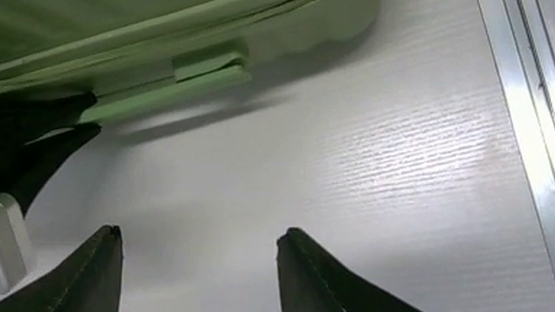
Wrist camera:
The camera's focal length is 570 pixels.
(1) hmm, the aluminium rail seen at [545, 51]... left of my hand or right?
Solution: Right
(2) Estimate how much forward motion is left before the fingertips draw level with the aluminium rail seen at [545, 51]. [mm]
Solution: 198 mm
